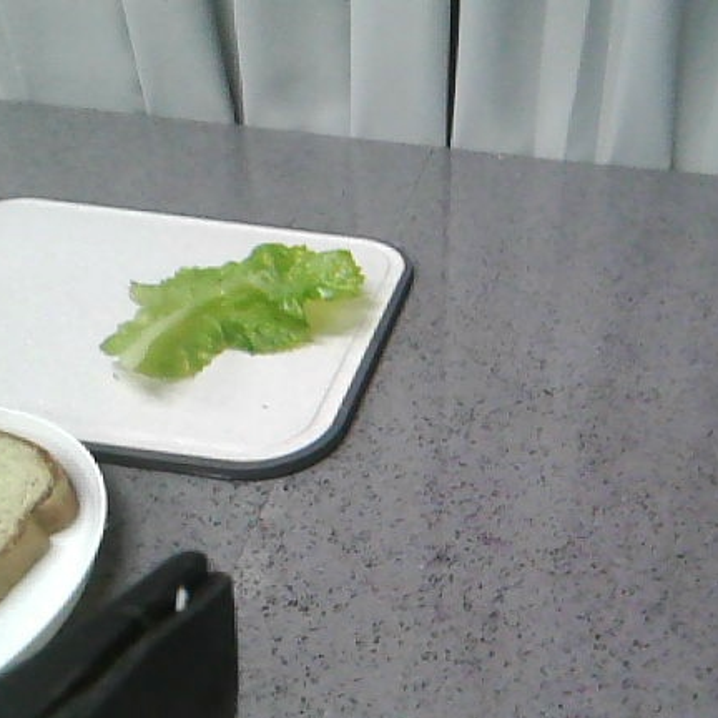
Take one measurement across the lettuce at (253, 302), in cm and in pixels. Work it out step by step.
Physical size ~ 14.7 cm
Endpoints: (102, 348), (360, 271)
Size in the image = sqrt((360 - 102)**2 + (348 - 271)**2) = 269 px
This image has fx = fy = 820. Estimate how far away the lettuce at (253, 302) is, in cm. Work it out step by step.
Depth = focal length * physical size / size in the image = 820 * 14.7 / 269 = 44.8 cm
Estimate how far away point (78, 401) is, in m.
0.413
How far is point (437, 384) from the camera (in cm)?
45.3
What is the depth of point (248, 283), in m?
0.466
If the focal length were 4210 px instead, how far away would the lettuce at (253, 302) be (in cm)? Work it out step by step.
Depth = focal length * physical size / size in the image = 4210 * 14.7 / 269 = 230.1 cm
